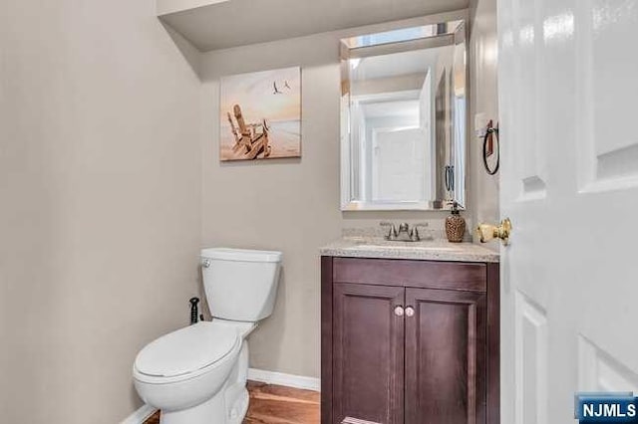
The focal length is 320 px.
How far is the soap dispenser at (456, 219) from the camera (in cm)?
160.8
